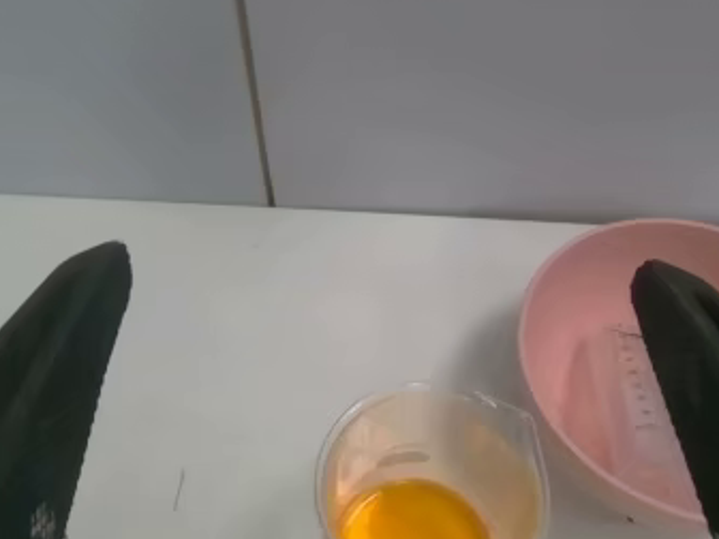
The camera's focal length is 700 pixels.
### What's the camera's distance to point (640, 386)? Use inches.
Roughly 14.1 in.

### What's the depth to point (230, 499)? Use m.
0.333 m or so.

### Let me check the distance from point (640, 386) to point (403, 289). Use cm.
Approximately 13.7 cm.

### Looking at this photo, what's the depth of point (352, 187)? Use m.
The camera is 0.429 m from point (352, 187).

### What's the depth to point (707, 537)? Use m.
0.322 m or so.

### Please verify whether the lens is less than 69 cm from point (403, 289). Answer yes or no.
yes

